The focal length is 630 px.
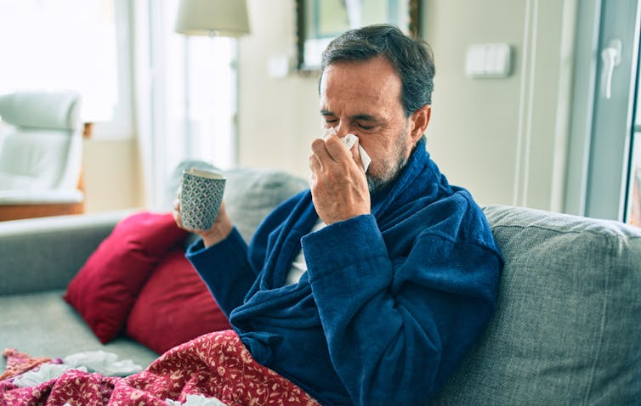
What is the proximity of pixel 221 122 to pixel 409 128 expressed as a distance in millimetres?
2576

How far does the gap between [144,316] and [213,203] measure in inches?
25.7

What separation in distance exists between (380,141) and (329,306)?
1.12 ft

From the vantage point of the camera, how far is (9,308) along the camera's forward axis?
198cm

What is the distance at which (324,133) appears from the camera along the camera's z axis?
3.86 feet

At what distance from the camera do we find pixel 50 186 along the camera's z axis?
12.4ft

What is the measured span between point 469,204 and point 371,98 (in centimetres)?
26

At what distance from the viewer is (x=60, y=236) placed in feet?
7.07

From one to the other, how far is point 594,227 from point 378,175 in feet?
1.26

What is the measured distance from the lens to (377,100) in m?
1.16

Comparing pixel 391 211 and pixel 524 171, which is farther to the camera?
pixel 524 171

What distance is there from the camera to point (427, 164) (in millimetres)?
1223

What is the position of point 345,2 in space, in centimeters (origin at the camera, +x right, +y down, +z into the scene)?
(10, -81, 256)

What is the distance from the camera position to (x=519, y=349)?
3.28 ft

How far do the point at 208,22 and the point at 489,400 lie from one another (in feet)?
6.56

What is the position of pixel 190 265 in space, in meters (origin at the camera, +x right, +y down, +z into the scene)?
(-0.38, 0.18, 1.84)

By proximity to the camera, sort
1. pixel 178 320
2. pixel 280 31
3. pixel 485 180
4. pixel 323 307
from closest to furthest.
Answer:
pixel 323 307
pixel 178 320
pixel 485 180
pixel 280 31

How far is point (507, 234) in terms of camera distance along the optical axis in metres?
1.13

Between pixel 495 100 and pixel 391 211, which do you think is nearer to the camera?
pixel 391 211

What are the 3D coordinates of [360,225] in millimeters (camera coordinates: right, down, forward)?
(66, 37, 1035)

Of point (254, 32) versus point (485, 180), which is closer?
point (485, 180)

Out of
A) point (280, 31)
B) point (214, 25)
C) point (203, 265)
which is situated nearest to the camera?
point (203, 265)

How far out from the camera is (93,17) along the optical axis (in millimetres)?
4539
